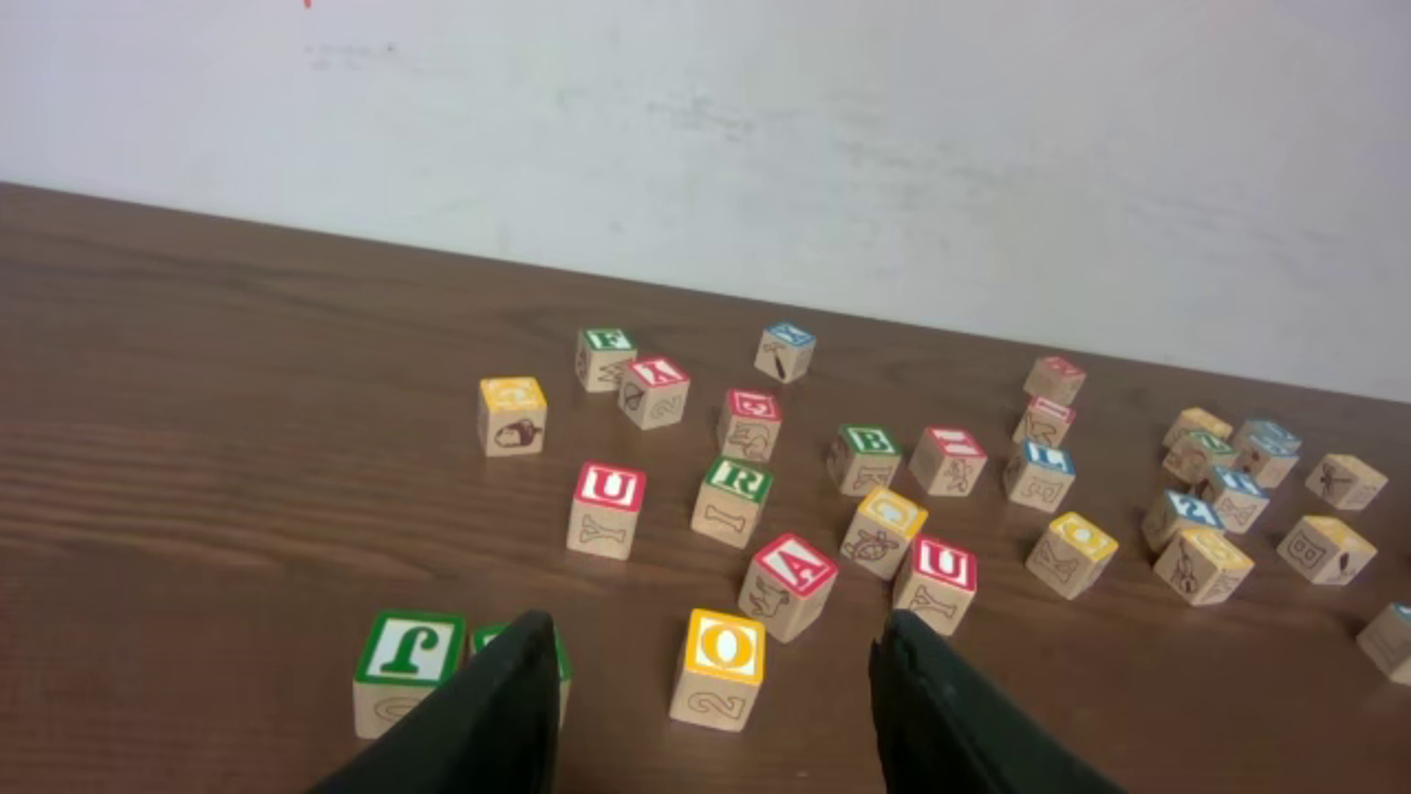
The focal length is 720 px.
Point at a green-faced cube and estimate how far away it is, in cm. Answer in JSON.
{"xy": [737, 484], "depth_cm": 35.3}
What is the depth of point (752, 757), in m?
0.266
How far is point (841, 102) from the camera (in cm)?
55.9
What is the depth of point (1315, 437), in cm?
65.2
